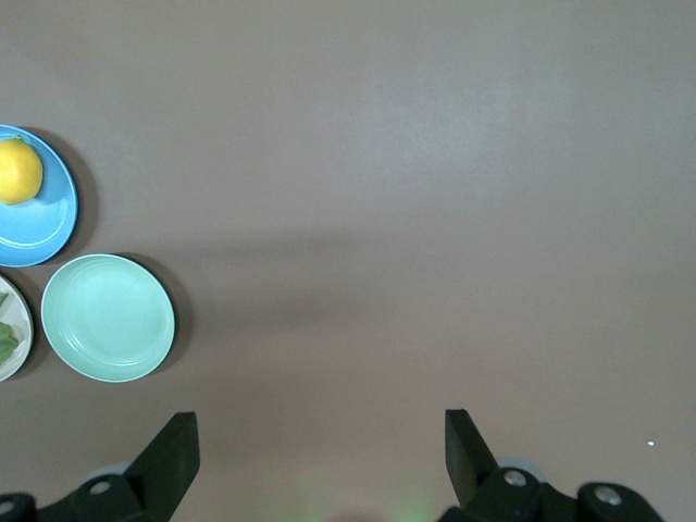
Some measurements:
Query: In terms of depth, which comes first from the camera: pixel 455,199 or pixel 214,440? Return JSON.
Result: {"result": "pixel 455,199"}
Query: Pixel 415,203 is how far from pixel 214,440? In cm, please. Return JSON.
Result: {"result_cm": 49.1}
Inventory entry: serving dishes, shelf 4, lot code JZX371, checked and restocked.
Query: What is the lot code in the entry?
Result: The lot code is JZX371.
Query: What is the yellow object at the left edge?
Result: It is a lemon.
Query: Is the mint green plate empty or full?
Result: Completely empty
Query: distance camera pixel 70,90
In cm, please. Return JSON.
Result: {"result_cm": 57.3}
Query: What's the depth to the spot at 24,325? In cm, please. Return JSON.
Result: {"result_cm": 62.9}
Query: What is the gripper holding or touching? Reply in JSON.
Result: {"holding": null, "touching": null}
